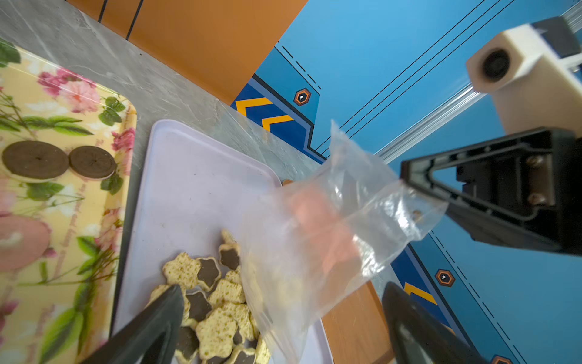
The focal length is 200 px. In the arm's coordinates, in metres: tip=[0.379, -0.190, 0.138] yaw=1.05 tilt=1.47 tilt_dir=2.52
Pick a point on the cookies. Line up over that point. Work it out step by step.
Cookies: at (217, 303)
Where the gripper would land: (165, 359)
Error right in the picture ~ 0.023 m
Error up in the picture ~ 0.040 m
Picture right, in the arm's axes = (cos(yaw), sin(yaw)) = (cos(1.05), sin(1.05)) = (0.498, 0.867)
Picture up, in the arm's axes = (-sin(yaw), cos(yaw)) = (-0.867, 0.498)
Move = error right * picture right + error up * picture up = 0.023 * (0.498, 0.867) + 0.040 * (-0.867, 0.498) = (-0.023, 0.040) m
Target = tip + move = (0.379, -0.190) + (-0.023, 0.040) = (0.356, -0.150) m
Length of the move = sqrt((-0.023)**2 + 0.040**2) = 0.046 m
Already lined up (within 0.02 m)? 0.046 >= 0.02, so no
